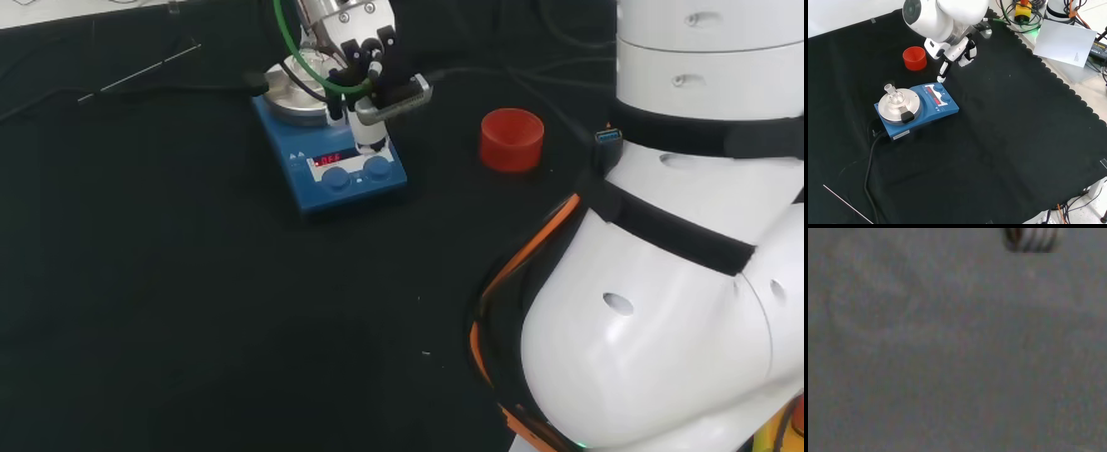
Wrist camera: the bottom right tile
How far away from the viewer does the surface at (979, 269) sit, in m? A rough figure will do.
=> approx. 0.28 meters
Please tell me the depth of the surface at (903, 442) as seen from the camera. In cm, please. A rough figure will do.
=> approx. 26 centimeters
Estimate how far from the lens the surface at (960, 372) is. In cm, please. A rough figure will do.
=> approx. 27 centimeters
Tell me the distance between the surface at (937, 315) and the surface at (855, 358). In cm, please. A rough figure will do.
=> approx. 4 centimeters
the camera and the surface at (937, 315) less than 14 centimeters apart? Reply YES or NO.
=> NO
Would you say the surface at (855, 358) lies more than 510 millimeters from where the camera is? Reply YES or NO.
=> NO
